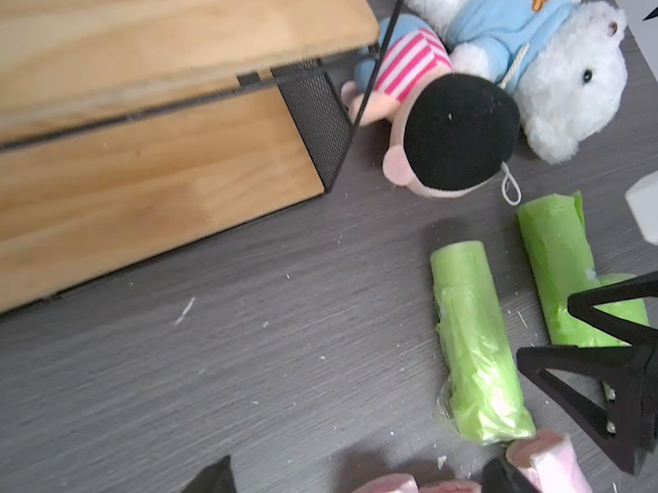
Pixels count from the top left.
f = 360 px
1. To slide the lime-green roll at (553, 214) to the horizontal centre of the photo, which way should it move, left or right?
Left.
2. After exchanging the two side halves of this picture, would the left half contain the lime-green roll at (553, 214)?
Yes.
